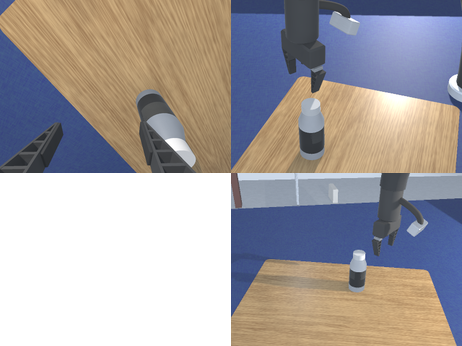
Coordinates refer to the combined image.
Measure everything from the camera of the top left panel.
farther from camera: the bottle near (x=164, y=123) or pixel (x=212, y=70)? That would be pixel (x=212, y=70).
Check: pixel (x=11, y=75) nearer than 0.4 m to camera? Yes
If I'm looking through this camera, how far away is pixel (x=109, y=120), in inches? Pixel (x=109, y=120) sits about 9 in away.
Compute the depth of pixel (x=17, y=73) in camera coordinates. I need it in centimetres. Maybe 19 cm.
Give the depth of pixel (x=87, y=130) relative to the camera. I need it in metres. It's about 0.23 m away.
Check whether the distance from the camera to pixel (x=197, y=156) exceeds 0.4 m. No
